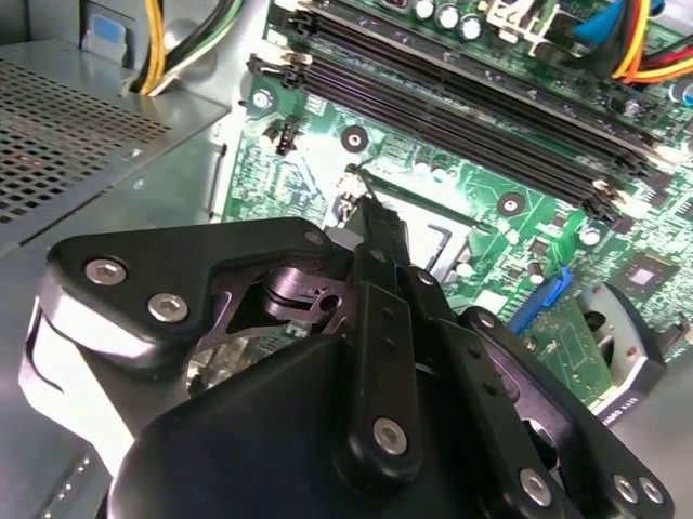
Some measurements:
Q: What's the distance to the point at column 443, row 404 from the camera position in cm? Roughly is fine.
A: 9 cm
Q: I'd like the distance from the camera to the point at column 274, row 263. Report lengths in cm. Roughly is fine.
A: 10 cm
Q: Quick one: depth of the point at column 557, row 458 in cm? Roughly is fine.
A: 9 cm
